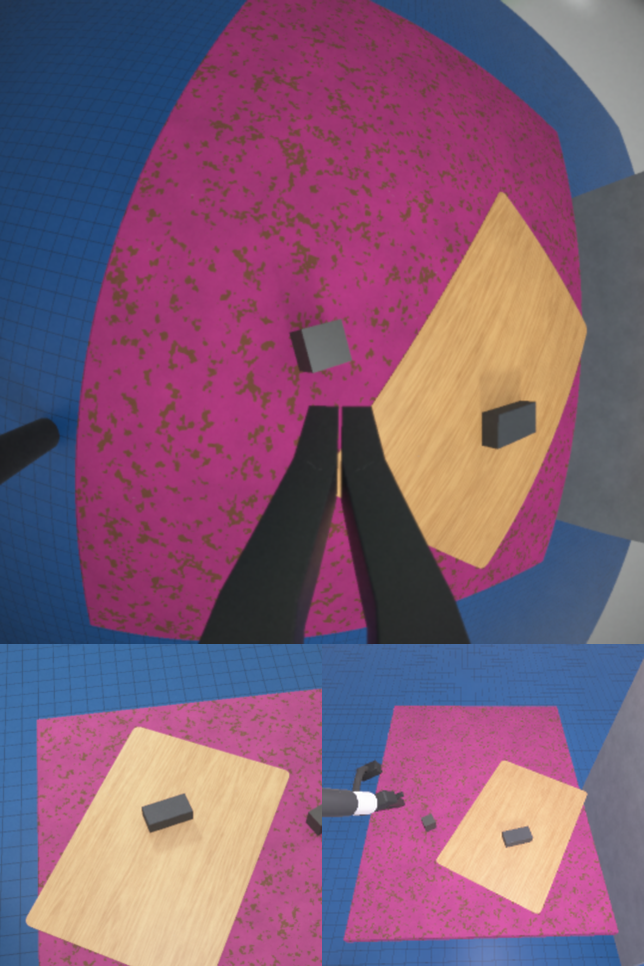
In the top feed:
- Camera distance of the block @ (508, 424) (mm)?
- The camera is 326 mm from the block @ (508, 424).
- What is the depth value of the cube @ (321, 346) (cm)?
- Roughly 24.9 cm.
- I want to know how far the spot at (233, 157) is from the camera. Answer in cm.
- Depth: 27.1 cm.
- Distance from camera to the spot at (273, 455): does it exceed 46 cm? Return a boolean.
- false
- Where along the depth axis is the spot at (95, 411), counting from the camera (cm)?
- The depth is 21.1 cm.
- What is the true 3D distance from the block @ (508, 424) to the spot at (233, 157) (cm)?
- approx 40.0 cm
